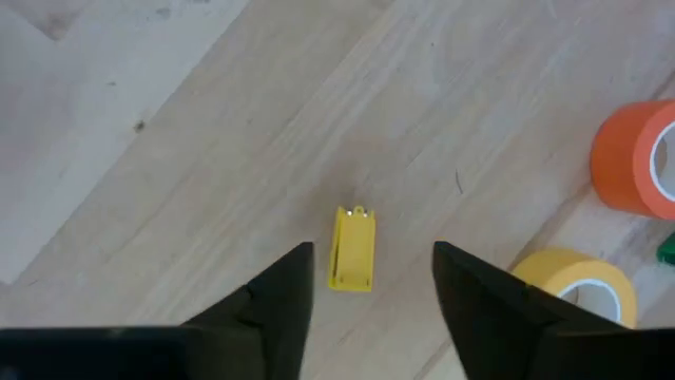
I'd like to know the width of the little yellow stapler. Use cm. Round it. Just the number.

2

The wooden table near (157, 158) is how far from the camera (cm)? Round it. Just the number.

15

Work out how far the orange tape roll is from the camera's viewpoint. Use cm. Round it. Just the number.

16

please estimate depth for the little yellow stapler
Use cm. Round it. Just the number.

15

Calculate the distance from the orange tape roll near (633, 158) to the little yellow stapler near (353, 249). Use cm. Round it. Just the number.

14

Need to know how long the little yellow stapler is before moving on. Use cm. Round it. Just the number.

4

